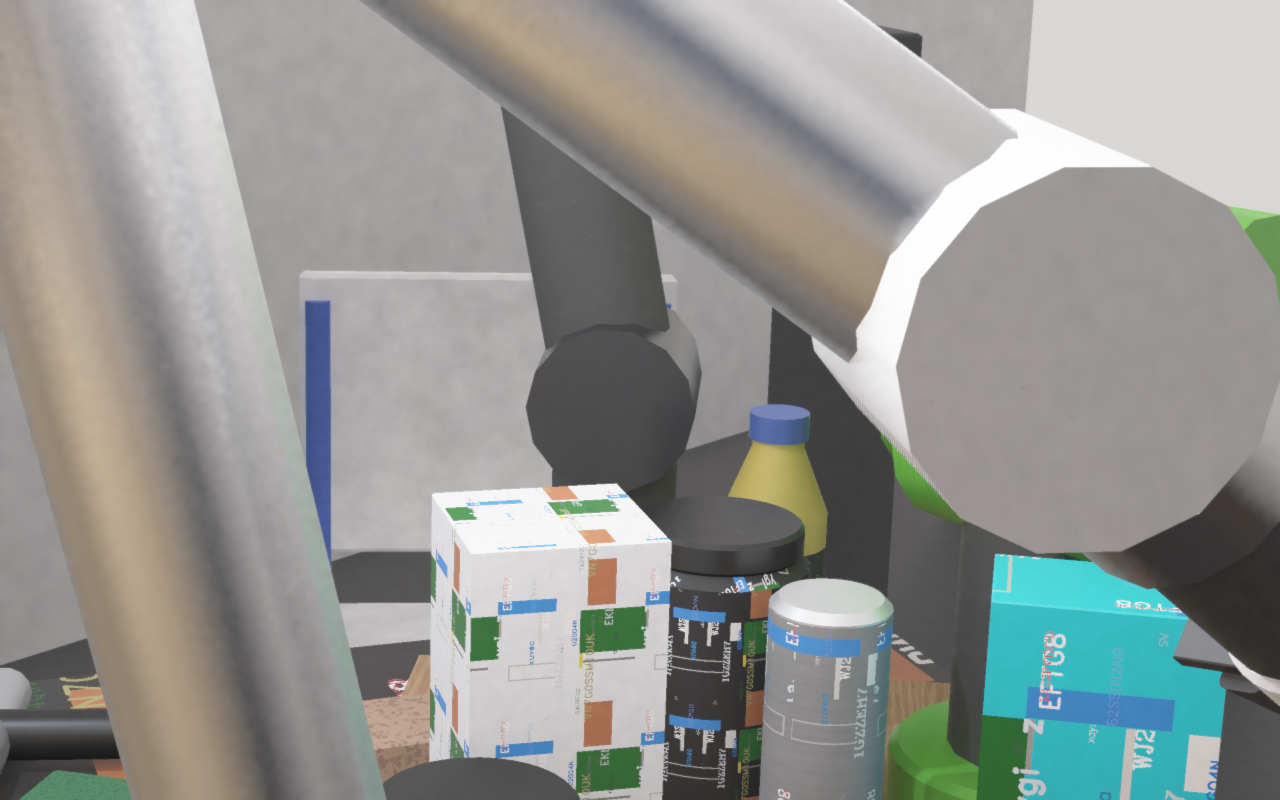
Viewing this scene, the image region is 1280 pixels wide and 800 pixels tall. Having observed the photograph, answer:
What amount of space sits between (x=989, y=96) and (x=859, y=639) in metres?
4.919

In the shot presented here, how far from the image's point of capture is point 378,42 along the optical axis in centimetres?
398.6

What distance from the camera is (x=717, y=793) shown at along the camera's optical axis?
39.28 inches

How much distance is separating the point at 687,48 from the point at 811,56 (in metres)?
0.026

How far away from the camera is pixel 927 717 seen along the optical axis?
108.1cm

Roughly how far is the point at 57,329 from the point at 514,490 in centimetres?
34.9

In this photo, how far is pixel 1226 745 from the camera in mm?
3426

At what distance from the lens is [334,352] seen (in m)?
2.483

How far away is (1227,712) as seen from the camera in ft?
11.668

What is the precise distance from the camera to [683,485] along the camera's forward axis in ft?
15.356

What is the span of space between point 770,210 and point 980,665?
1.920 ft

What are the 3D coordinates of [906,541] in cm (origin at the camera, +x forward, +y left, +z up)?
(436.0, -52.1, -27.7)

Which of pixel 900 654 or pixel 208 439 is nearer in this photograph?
pixel 208 439

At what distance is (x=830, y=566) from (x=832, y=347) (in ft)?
8.836

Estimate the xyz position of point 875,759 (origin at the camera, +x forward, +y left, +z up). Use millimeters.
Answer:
(951, -100, -153)

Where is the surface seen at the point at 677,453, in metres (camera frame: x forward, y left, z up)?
(1.105, -0.019, -0.026)

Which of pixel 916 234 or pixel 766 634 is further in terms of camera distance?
pixel 766 634

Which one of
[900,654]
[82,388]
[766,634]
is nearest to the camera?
[82,388]

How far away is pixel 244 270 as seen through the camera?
0.532 metres

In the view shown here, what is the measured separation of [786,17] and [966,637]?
599 mm

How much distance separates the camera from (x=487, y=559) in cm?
77.8

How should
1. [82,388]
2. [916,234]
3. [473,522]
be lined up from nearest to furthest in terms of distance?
[916,234], [82,388], [473,522]

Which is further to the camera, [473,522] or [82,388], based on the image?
[473,522]
